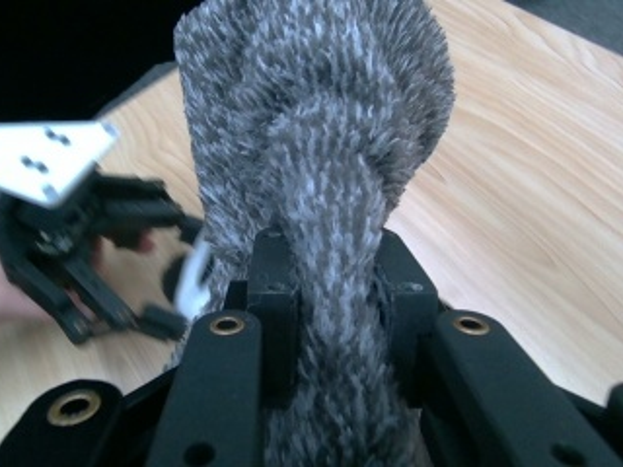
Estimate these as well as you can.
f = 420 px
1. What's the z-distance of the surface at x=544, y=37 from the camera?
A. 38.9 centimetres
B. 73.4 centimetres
A.
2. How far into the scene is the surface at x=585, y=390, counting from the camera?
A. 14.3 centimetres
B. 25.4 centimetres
B.
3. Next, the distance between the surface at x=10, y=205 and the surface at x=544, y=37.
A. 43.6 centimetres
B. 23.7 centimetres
A.
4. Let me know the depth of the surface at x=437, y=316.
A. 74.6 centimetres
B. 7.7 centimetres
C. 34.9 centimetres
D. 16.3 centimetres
B.
